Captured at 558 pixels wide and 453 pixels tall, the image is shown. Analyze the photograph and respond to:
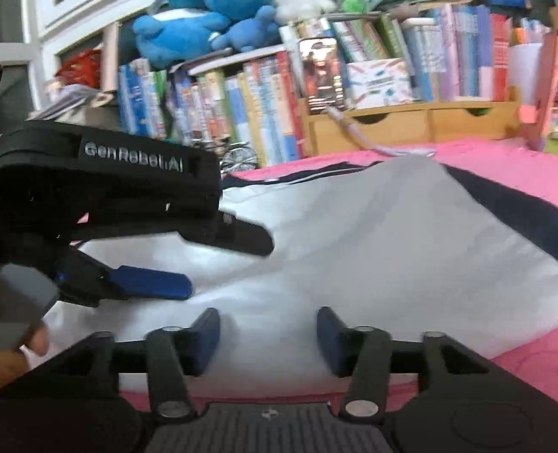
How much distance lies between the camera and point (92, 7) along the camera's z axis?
2.024 feet

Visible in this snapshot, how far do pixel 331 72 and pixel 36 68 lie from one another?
2.784 ft

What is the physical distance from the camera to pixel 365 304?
0.167 metres

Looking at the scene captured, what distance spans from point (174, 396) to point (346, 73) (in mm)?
628

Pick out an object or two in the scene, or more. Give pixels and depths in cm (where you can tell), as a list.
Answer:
- bookshelf (262,108): 61.1 cm
- pink tabletop (539,355)

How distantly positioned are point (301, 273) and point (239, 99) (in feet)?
1.677

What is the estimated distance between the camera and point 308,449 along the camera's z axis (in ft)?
0.143

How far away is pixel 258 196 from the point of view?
0.931 feet

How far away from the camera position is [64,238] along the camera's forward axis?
10.4 cm

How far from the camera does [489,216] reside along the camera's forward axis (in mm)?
198

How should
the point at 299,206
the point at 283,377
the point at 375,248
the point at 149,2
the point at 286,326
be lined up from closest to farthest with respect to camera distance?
the point at 283,377
the point at 286,326
the point at 375,248
the point at 299,206
the point at 149,2

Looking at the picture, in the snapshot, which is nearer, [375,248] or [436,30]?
[375,248]

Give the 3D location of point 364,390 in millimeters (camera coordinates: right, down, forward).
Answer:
(19, 35, 61)

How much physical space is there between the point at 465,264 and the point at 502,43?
661 mm

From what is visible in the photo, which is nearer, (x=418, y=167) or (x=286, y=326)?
(x=286, y=326)

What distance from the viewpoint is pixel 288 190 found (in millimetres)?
279

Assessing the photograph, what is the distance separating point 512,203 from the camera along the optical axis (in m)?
0.198

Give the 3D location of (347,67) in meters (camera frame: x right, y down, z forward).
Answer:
(0.131, -0.303, 0.549)
